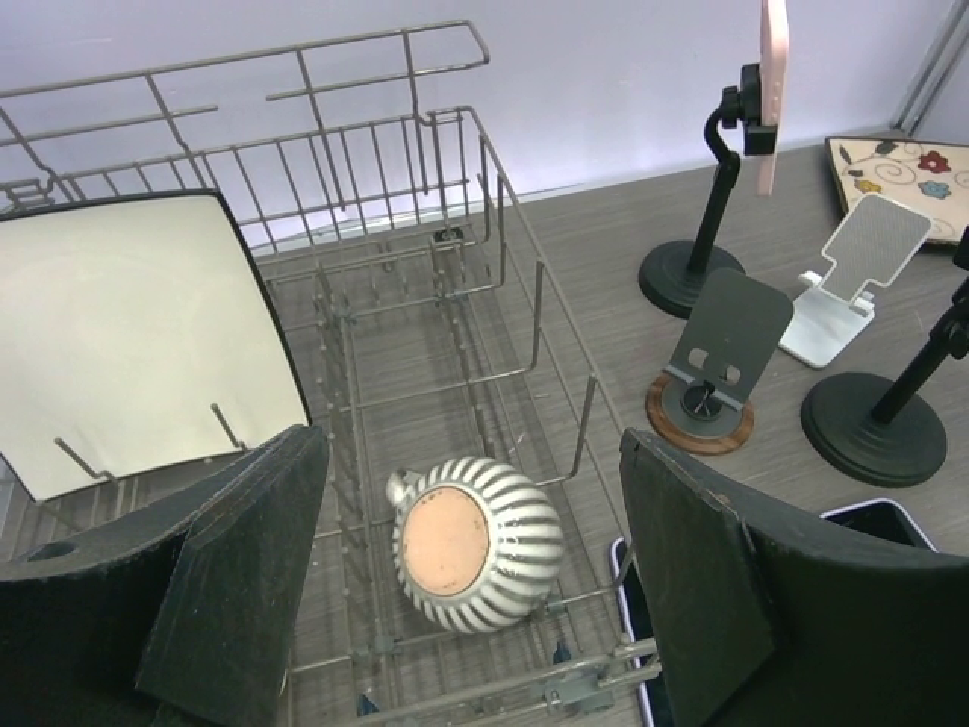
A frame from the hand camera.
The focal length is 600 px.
- Rotate this picture by 180°. Which side is the striped mug on relative to the pink phone, left or right?
- right
- From the camera's viewpoint, on which side of the pink phone is the striped mug not located: right or left?
- right
